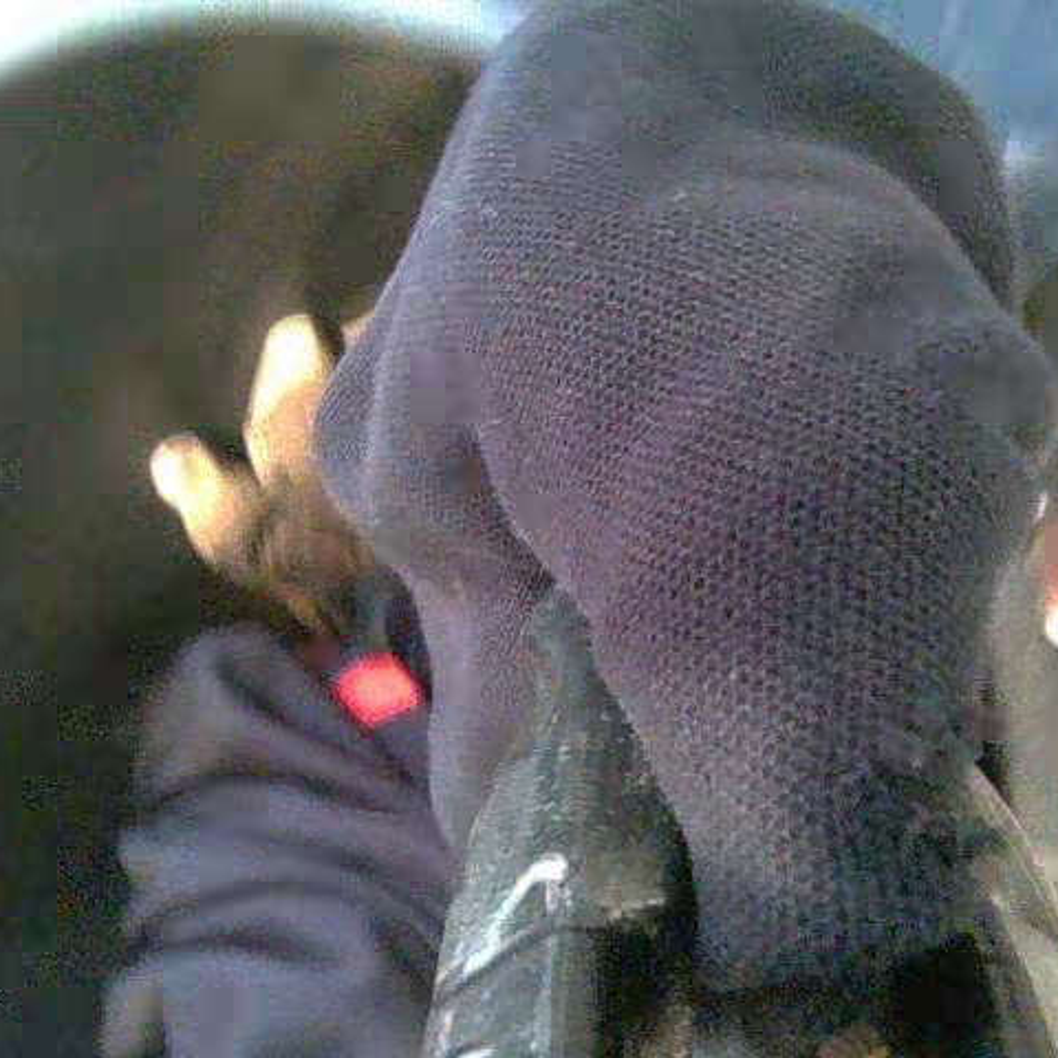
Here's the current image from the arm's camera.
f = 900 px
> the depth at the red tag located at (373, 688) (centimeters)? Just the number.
24.4
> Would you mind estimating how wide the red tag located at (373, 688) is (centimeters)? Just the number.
1.9
